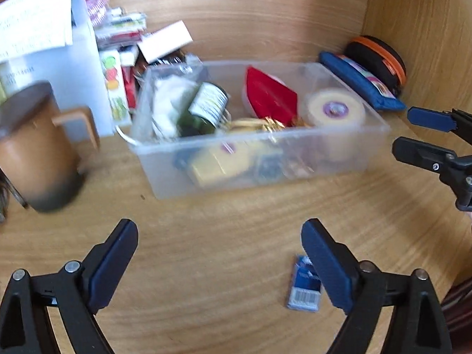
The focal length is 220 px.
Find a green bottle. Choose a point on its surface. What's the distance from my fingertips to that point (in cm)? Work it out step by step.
Where the fingertips would meet: pixel (220, 218), depth: about 13.1 cm
Green bottle: pixel (201, 118), depth: about 19.6 cm
Ahead = object depth - fingertip depth = 19.6 - 13.1 = 6.5 cm
Right of the fingertips: about -1.7 cm
Down from the fingertips: about -7.4 cm
Total distance = sqrt(ahead^2 + right^2 + down^2) = sqrt(6.5^2 + (-1.7)^2 + (-7.4)^2) = 10.0 cm
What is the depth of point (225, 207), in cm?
20.5
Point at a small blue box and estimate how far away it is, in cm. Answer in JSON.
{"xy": [305, 283], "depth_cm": 14.5}
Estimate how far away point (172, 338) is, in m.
0.12
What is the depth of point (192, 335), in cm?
12.2
